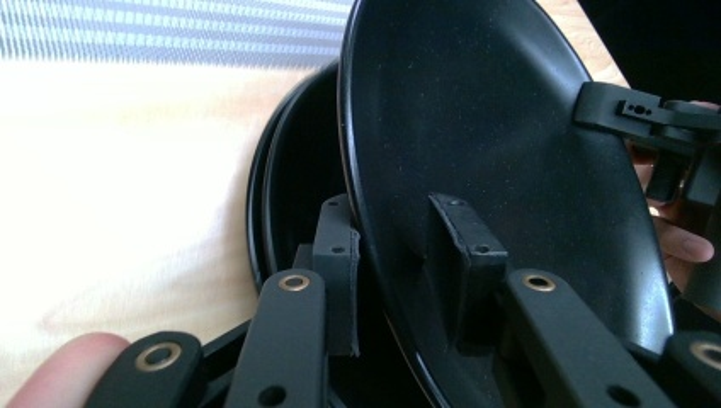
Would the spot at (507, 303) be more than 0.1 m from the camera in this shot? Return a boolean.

False

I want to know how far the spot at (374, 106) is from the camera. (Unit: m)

0.125 m.

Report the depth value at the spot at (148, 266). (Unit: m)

0.139 m.

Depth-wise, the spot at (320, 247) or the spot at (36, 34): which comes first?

The spot at (320, 247).

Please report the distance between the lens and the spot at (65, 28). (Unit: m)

0.156 m.

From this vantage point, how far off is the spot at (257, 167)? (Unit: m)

0.147 m.

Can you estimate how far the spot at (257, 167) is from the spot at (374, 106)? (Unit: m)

0.054 m.

